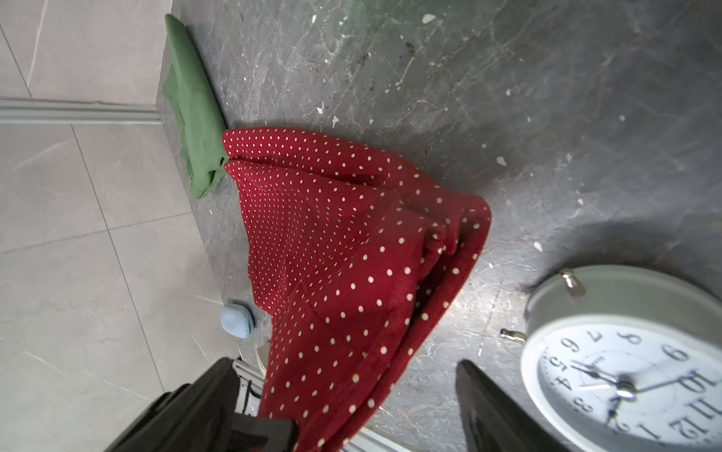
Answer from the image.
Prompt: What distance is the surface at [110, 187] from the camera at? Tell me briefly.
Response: Roughly 64.9 cm.

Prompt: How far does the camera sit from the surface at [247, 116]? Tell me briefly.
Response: Somewhere near 36.6 cm.

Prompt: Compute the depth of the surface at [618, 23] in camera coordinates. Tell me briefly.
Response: Somewhere near 12.0 cm.

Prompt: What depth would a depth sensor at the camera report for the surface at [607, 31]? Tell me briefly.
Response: That's 12.3 cm.

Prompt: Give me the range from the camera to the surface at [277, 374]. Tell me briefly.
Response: The camera is 19.5 cm from the surface at [277, 374].

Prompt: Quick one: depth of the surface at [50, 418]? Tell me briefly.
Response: About 51.9 cm.

